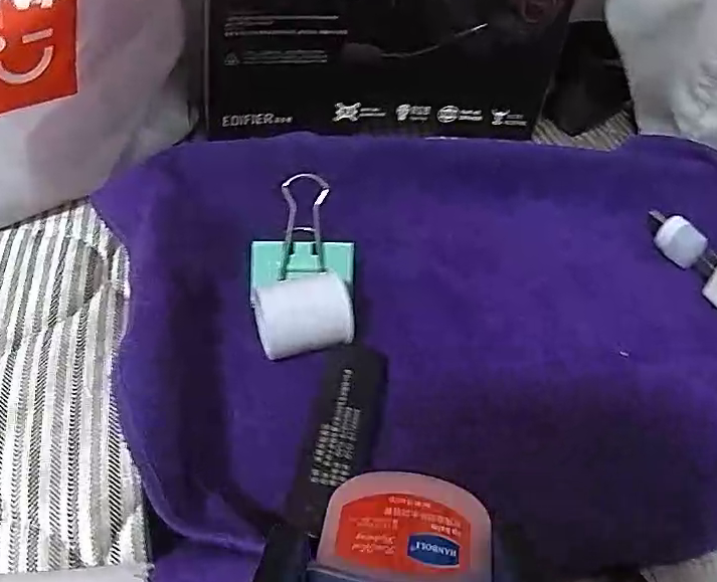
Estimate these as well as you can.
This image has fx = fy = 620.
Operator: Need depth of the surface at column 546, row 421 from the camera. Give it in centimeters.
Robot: Its depth is about 22.5 cm.
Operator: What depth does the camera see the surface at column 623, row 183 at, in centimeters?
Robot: 32.6 cm.
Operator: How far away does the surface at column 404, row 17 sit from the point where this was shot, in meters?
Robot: 0.318 m, roughly.
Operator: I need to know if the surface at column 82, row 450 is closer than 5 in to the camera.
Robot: no
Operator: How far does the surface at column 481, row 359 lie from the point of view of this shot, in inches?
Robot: 9.6 in or so.
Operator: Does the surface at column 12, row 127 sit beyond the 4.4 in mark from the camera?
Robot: yes
